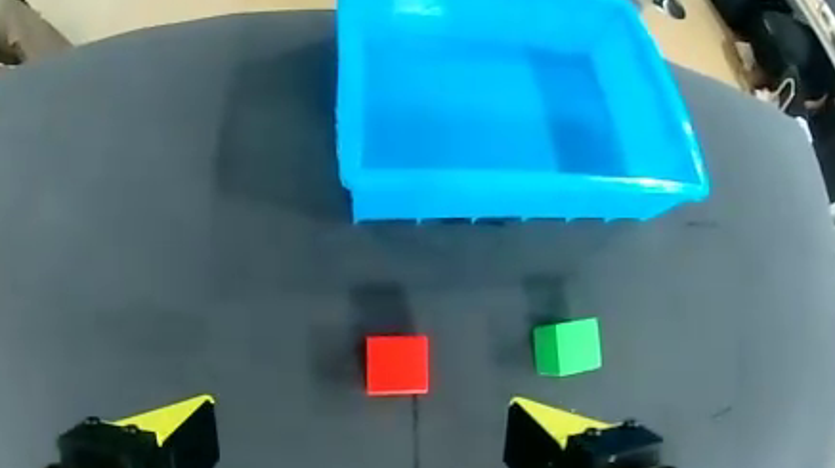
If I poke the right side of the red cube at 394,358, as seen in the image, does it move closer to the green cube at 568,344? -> no
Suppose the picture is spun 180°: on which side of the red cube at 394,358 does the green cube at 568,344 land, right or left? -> left
